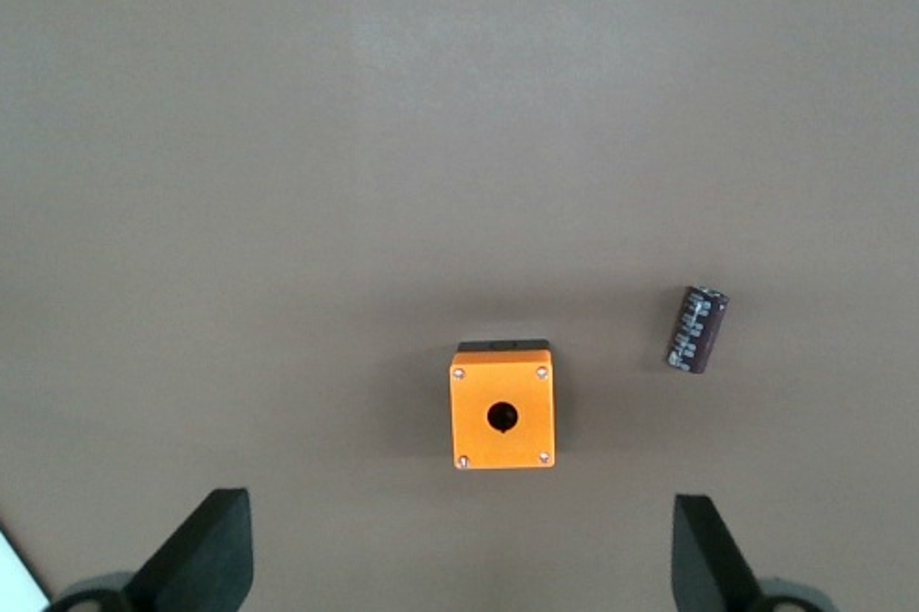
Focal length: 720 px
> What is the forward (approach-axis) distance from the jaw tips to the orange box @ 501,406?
Something like 34.7 cm.
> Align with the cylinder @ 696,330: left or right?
Right, as far as I can tell.
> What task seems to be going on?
The open gripper may be about to pick up something from the surface, though it isn't holding anything yet.
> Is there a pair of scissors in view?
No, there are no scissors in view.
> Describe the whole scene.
An orange box with a dark base, a round hole in its face and a screw at each corner sits on a plain grey-brown surface. To its right lies a small dark cylinder with pale printing, which looks like a capacitor. Two black gripper fingers show at the bottom, and a pale corner of something is visible at the lower left.
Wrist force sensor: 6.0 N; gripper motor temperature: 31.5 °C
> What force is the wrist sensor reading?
The wrist force sensor reads 6.0 N.
